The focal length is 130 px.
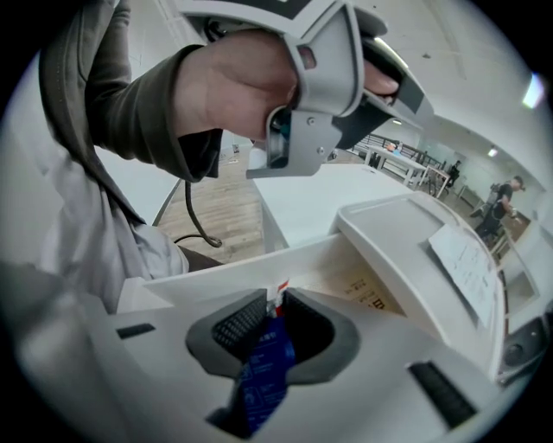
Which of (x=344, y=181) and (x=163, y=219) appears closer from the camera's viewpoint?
(x=344, y=181)

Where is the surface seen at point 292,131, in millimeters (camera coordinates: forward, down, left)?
(91, -73, -12)

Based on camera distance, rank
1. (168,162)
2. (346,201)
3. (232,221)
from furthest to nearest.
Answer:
(232,221) > (346,201) > (168,162)

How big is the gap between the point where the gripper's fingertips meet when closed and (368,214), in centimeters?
11.7

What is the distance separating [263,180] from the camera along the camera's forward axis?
378 mm

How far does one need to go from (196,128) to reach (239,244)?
115.1cm

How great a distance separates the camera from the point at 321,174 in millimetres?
423

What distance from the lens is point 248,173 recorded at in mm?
113

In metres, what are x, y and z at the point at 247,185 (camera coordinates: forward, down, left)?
(2.080, -0.621, 0.501)

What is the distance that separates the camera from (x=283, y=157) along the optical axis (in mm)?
110

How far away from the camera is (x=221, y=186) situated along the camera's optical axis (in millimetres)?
2050

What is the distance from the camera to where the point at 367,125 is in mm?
105

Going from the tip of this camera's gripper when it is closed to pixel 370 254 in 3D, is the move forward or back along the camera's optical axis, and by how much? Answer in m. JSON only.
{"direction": "back", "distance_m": 0.028}

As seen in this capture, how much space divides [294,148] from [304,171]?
2.3 centimetres

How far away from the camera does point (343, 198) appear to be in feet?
1.01

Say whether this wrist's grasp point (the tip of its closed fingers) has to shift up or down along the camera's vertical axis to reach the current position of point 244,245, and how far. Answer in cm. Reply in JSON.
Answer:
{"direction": "down", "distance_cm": 15.1}

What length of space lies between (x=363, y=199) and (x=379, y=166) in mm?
2647

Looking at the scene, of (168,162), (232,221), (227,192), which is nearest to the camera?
(168,162)

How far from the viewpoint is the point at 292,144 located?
9.8 centimetres

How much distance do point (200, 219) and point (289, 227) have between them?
152.4cm

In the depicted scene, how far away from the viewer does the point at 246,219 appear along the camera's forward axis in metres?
1.44

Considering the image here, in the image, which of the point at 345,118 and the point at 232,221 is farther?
the point at 232,221

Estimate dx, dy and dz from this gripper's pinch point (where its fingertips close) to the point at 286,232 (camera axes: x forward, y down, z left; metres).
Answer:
(0.110, -0.038, -0.021)

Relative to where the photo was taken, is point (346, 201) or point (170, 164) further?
point (346, 201)

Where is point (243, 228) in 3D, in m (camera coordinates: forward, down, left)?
(1.325, 0.059, 0.359)

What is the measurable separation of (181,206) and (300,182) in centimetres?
192.7

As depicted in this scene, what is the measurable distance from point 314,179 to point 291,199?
5.85 inches
